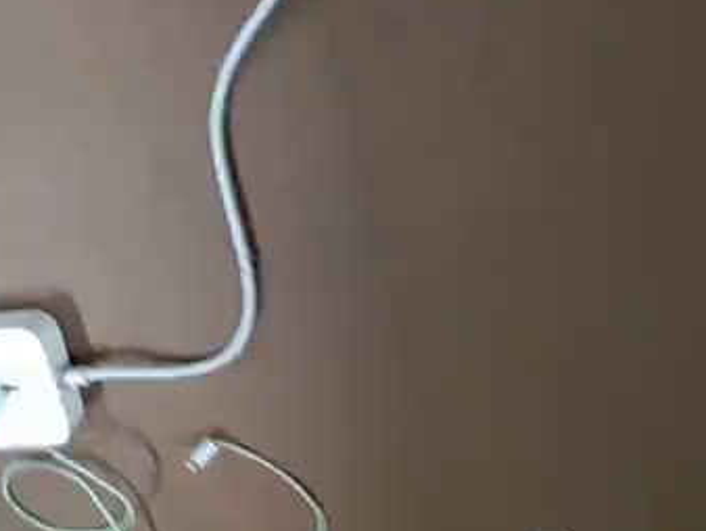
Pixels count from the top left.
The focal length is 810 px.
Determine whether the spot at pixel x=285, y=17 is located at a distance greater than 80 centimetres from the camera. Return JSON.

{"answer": false}

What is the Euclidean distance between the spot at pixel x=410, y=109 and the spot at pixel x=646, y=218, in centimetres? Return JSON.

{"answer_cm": 15.3}

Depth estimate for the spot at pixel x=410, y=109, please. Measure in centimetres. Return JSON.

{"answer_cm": 45.4}

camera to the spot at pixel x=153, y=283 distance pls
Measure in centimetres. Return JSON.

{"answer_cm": 50.4}

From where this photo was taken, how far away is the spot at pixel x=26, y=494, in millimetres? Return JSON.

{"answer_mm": 580}

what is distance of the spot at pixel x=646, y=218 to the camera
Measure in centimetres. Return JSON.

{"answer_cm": 47.4}

